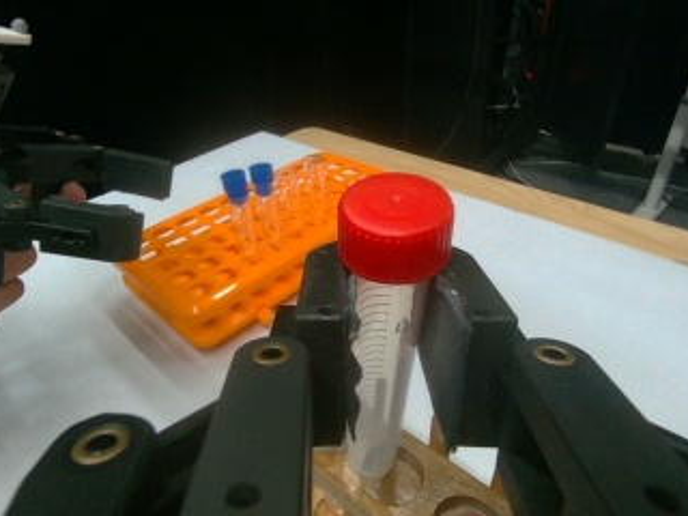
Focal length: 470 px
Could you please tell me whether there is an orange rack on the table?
Yes, there is an orange rack on the table.
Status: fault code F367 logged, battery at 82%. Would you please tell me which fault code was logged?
The logged fault code is F367.
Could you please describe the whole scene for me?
A black gripper holds a clear graduated tube with a red screw cap above a wooden holder with round holes. Behind it, an orange rack holding several clear tubes, two of them with blue tops, sits on a white table with a wooden edge. Another black gripper is visible on the left, and the background is dark.
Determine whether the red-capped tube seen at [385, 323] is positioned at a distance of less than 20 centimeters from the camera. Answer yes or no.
yes
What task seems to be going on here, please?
A gripper seems to be placing a tube into a holder or lifting it out.
